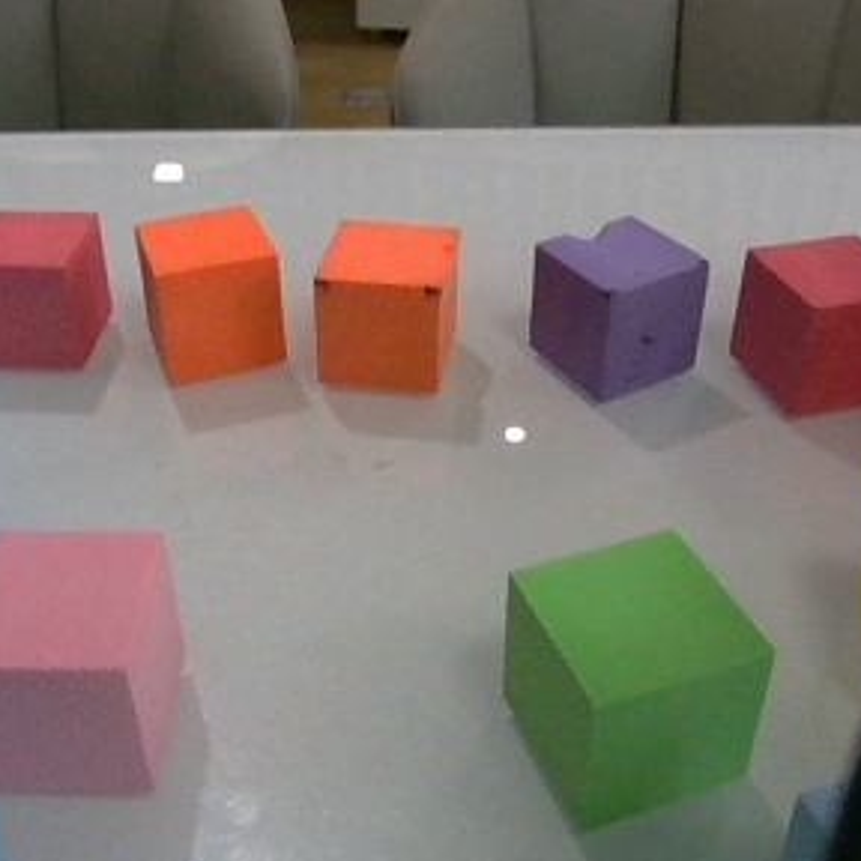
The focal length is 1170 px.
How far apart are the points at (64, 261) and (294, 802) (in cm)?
30.7
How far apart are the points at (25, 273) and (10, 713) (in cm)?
28.9
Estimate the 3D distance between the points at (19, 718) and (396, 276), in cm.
28.5
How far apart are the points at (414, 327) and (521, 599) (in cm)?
19.7
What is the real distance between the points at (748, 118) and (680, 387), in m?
0.479
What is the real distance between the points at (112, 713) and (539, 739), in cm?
13.7
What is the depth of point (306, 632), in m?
0.452
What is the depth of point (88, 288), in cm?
58.2
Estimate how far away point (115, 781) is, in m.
0.378
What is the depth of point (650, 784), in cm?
37.4
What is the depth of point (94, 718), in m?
0.361
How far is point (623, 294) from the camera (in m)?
0.542
